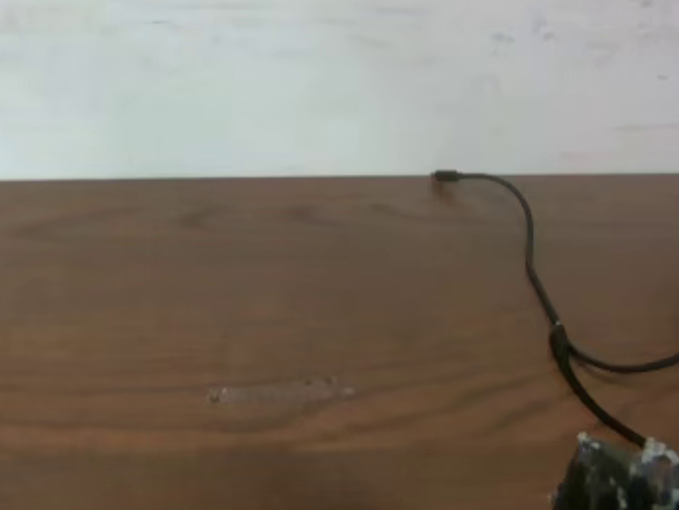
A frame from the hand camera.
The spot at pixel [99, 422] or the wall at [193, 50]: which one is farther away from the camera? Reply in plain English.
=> The farther one is the wall at [193, 50].
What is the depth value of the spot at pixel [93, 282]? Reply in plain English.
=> I'd say 17.1 in.
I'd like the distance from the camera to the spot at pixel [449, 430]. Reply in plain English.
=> Close to 13.7 in.
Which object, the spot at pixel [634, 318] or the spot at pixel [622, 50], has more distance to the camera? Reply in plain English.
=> The spot at pixel [622, 50] is the more distant one.
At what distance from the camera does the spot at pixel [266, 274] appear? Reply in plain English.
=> I'd estimate 18.3 in.
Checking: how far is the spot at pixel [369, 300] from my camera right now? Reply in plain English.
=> It's roughly 17.7 in from the lens.
